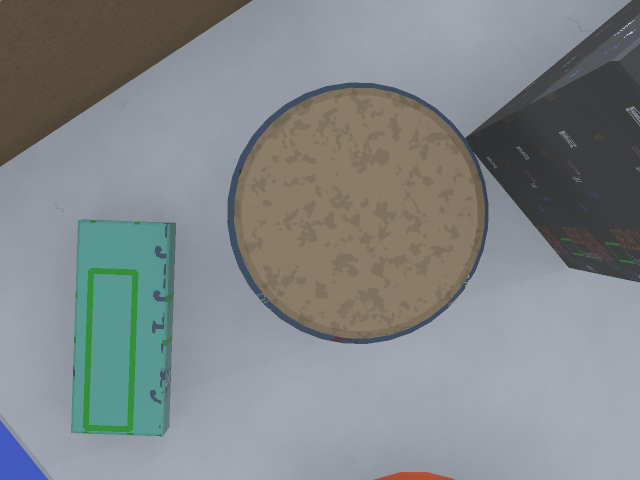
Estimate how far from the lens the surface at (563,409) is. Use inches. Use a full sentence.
Looking through the camera, the surface at (563,409) is about 22.3 inches away.

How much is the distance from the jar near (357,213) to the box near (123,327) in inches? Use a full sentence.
The distance of the jar near (357,213) from the box near (123,327) is about 5.9 inches.

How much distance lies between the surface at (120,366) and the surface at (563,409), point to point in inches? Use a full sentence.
The surface at (120,366) and the surface at (563,409) are 5.9 inches apart.

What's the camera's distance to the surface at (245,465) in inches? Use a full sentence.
As far as I can tell, the surface at (245,465) is 22.3 inches from the camera.

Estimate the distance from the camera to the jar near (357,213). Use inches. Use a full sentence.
Relative to the camera, the jar near (357,213) sits at a depth of 16.4 inches.

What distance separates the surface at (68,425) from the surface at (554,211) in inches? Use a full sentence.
The actual distance between the surface at (68,425) and the surface at (554,211) is close to 7.4 inches.

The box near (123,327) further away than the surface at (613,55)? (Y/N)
Y.

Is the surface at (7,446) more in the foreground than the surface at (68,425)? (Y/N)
N.

